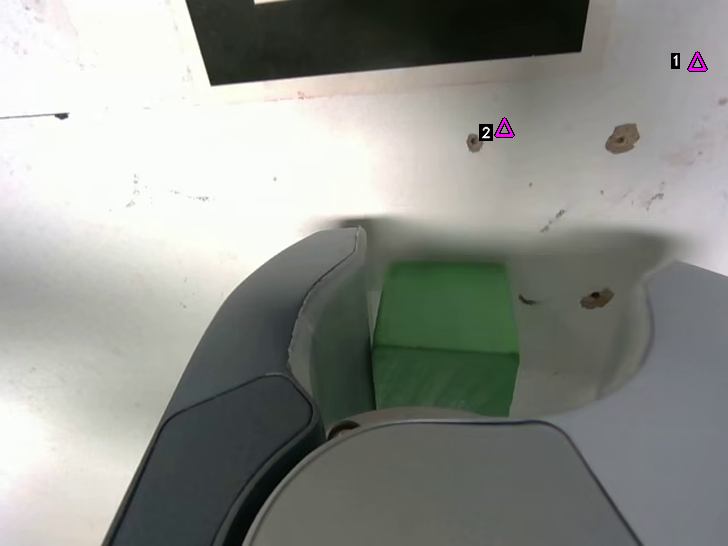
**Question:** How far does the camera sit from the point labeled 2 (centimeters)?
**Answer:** 12.0

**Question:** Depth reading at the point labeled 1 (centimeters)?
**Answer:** 10.4

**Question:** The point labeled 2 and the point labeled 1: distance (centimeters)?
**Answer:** 4.5

